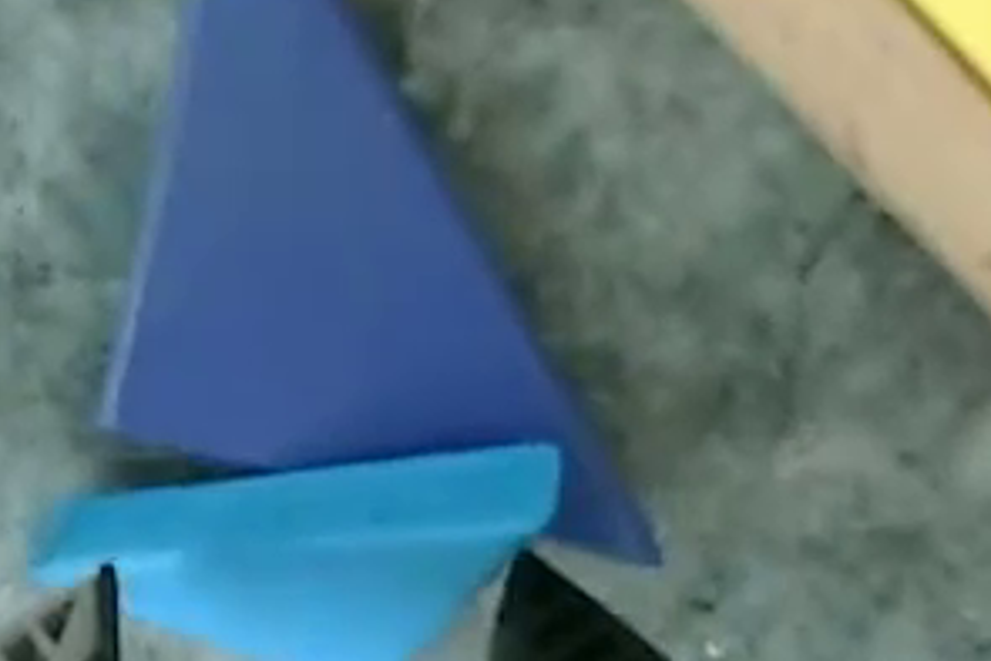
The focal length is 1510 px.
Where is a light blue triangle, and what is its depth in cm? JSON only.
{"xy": [324, 575], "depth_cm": 12.1}
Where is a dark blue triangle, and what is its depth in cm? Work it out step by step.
Location: (324, 317)
Endpoints: (108, 390), (448, 194)
Span in the image = √((448 − 108)² + (390 − 194)²) = 392 px
Physical span ≈ 3.2 cm
Distance = focal length × physical span / span in the image = 1510 × 3.2 / 392 = 12.3 cm
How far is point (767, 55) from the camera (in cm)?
11.1
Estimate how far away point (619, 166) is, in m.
0.122
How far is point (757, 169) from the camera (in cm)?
12.1
